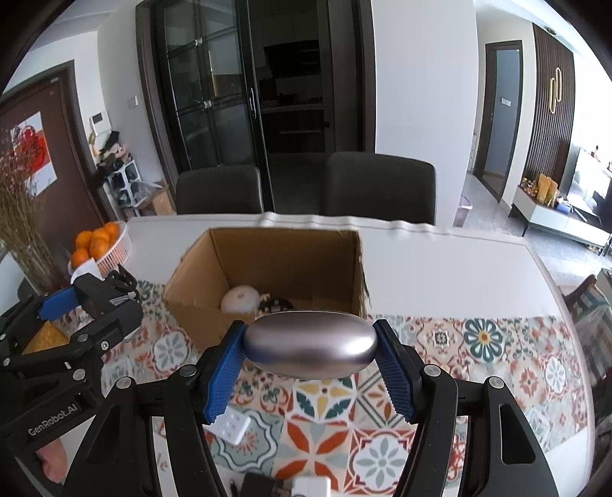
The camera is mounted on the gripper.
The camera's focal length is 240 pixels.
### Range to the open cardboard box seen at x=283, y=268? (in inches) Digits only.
14.6

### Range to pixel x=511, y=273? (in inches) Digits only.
16.3

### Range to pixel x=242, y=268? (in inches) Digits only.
15.1

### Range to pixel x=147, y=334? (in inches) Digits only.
14.7

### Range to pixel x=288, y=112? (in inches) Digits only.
107.6

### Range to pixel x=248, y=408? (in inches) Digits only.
11.1

